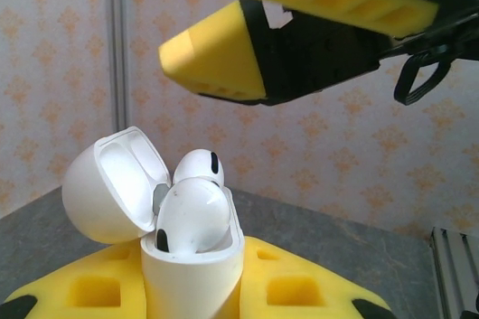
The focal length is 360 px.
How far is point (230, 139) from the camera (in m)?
0.821
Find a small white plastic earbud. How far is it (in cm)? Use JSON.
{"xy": [193, 220], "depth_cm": 6.9}
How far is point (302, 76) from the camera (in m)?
0.199
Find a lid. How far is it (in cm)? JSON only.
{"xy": [115, 206], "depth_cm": 6.6}
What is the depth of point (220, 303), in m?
0.068
